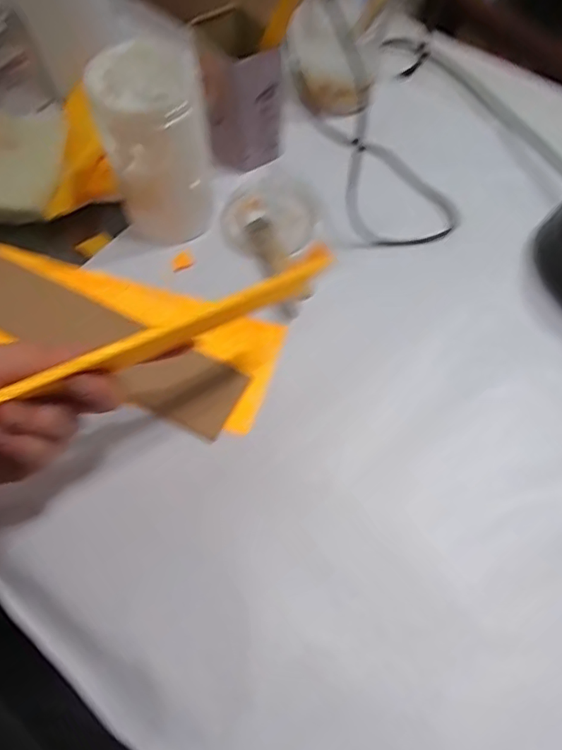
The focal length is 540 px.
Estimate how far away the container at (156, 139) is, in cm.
44.7
